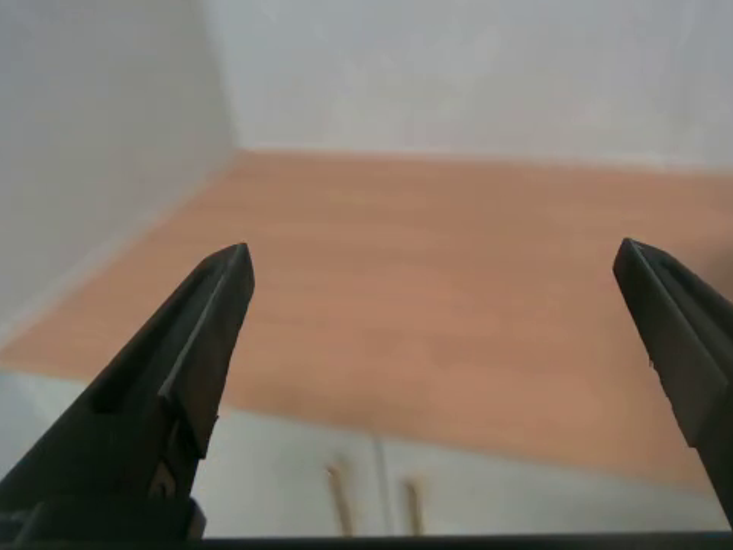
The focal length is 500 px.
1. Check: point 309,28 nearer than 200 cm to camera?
Yes.
